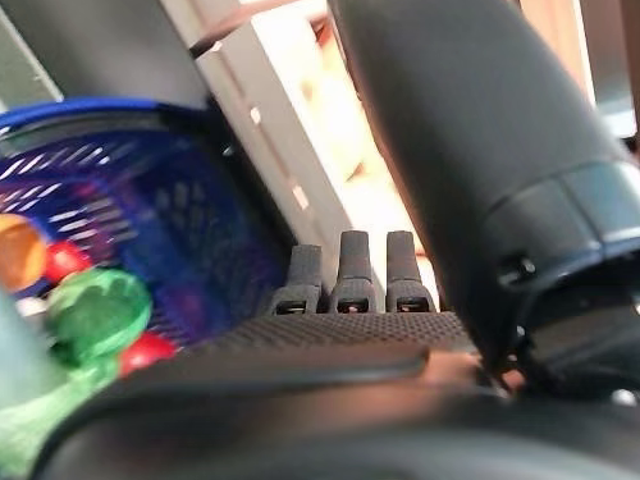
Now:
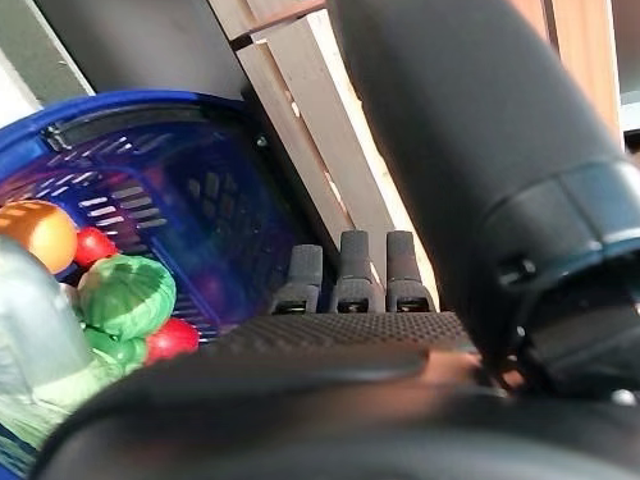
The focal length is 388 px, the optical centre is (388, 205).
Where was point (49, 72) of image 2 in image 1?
[25, 87]
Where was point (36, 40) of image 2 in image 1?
[13, 56]
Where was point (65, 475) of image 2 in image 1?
on the gripper
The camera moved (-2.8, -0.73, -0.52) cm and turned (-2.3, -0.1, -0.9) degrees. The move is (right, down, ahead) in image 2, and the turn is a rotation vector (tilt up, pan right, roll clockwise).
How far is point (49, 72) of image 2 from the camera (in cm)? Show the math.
Match in image 1: (25, 87)
Lens distortion: small
Corrected for the turn = (25, 87) rotated by (2.3, 0.1, 0.9) degrees = (23, 64)
Parallax in x = 23 − 49 = -26 px
Pixels from centre = 23 − 388 = -365 px
Depth = (focal length × move right − pixels from centre × move ahead) / parallax = (388 × (-2.8) − (-365) × (-0.52)) / (-26) = (-1086.4 − 189.8) / (-26) = -1276.2 / (-26) = 49.1 cm
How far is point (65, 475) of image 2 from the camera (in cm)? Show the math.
Match in image 1: it moves with the camera, so can't triangulate
Depth by eye ≈ 5.0 cm
